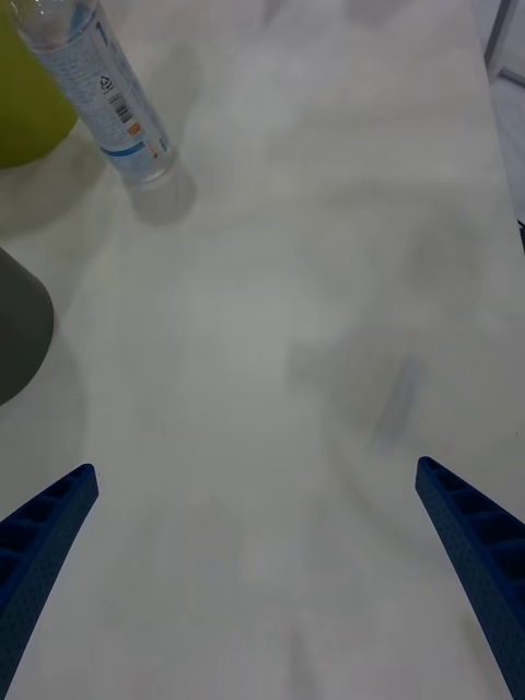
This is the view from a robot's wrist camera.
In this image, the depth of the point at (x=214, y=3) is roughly 49.5 cm.
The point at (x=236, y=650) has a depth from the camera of 28.9 cm.
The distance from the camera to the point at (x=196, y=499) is 32.7 cm.
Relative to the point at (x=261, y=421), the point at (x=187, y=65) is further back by 13.9 cm.
